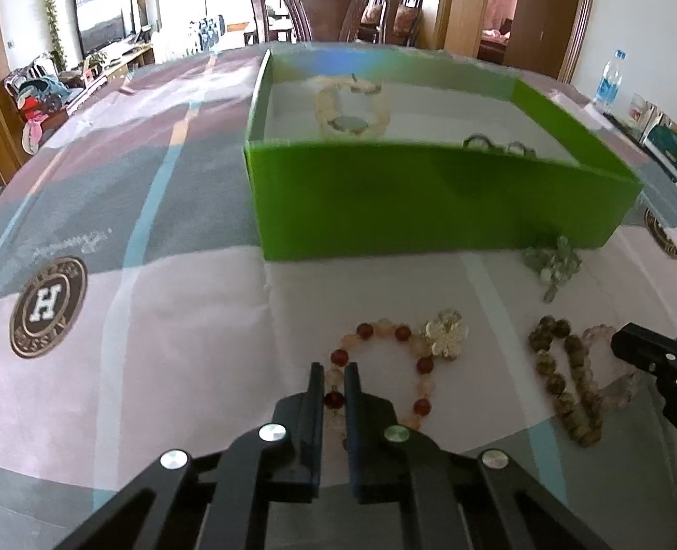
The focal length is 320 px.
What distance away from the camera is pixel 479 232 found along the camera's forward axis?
0.17 meters

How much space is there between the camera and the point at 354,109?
22.7 cm

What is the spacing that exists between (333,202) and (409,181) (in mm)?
36

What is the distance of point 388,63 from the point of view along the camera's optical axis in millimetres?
259

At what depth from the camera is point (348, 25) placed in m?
0.75

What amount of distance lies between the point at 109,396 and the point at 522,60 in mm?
3561

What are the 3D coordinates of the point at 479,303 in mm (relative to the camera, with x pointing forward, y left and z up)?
(165, -78, -15)

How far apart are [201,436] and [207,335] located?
50 mm

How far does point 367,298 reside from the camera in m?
0.16

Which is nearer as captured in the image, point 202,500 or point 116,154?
point 202,500

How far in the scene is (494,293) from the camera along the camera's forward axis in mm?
169

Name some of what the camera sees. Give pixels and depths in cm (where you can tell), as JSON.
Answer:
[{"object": "open green box", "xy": [435, 201], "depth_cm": 15.0}, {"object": "red-and-peach bead bracelet", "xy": [383, 371]}, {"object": "pale yellow bead bracelet", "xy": [352, 107]}]

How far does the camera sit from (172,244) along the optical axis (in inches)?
7.07

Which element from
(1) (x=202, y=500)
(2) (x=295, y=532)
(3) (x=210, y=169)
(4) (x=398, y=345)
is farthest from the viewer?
(3) (x=210, y=169)

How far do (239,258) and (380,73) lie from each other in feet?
0.76

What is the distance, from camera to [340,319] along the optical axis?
0.506 feet

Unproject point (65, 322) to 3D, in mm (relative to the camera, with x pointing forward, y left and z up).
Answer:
(140, 167, -26)

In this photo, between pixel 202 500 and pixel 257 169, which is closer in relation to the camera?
pixel 202 500
